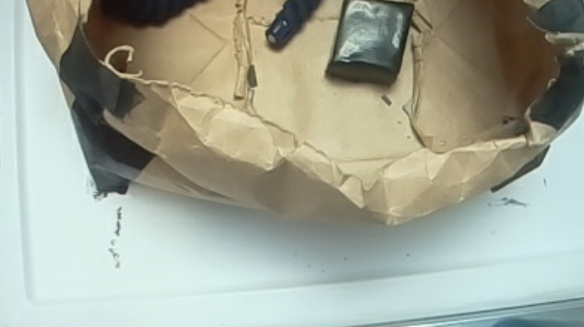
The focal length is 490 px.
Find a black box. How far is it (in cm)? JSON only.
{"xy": [370, 34], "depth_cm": 28.6}
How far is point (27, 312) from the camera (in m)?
0.29
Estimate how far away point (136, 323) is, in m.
0.29
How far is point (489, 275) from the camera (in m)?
0.29
